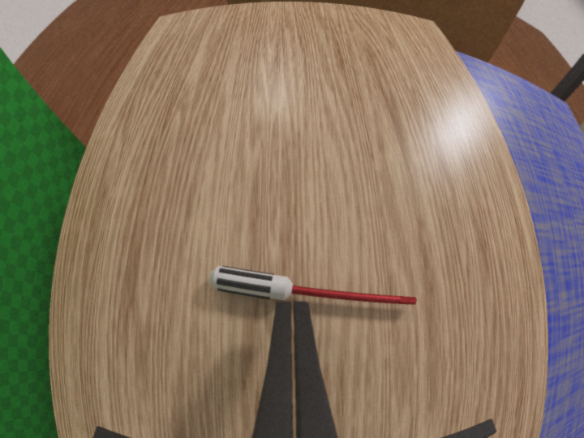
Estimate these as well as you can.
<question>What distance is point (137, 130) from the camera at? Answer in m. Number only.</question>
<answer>0.172</answer>
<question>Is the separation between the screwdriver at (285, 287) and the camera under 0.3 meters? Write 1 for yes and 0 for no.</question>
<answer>1</answer>
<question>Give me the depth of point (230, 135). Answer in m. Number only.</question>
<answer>0.169</answer>
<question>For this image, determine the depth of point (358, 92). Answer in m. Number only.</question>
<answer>0.185</answer>
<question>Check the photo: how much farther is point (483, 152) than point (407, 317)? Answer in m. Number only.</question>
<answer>0.041</answer>
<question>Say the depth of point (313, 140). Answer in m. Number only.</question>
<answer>0.167</answer>
